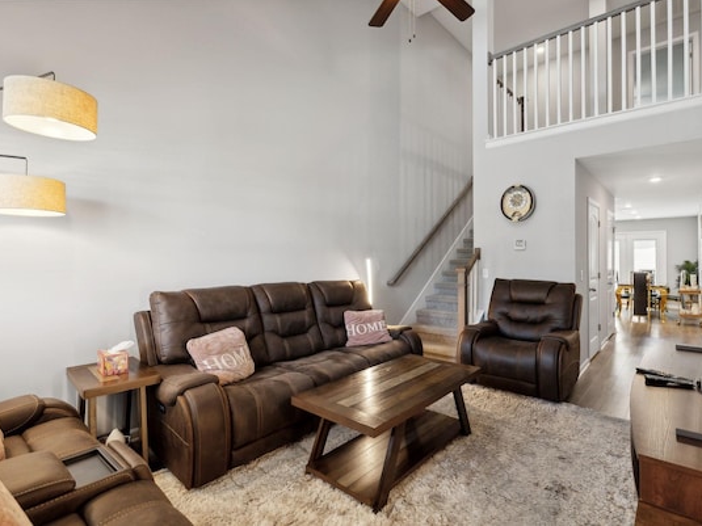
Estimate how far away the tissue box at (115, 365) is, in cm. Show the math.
Edges: (97, 363), (128, 363)
True span ≈ 18.0 cm
Span in pixels = 128 − 97 = 31 px
Focal length ≈ 380 px
Depth = focal length × true span ÷ span in pixels = 380 × 18.0 ÷ 31 = 220.6 cm
